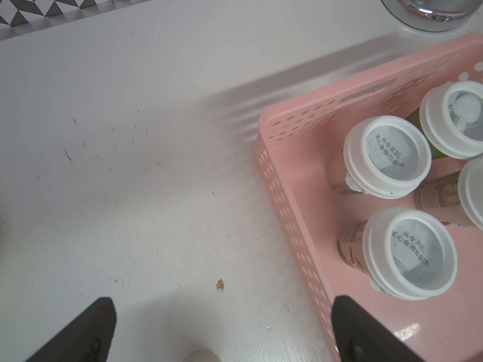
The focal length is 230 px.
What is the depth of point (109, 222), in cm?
26.3
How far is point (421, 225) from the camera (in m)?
0.196
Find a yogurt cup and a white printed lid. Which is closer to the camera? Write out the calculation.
Yogurt cup: at (399, 247), depth ≈ 19.1 cm
White printed lid: at (387, 159), depth ≈ 21.3 cm
Compare the depths: 19.1 < 21.3
Closer: yogurt cup
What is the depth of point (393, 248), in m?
0.190
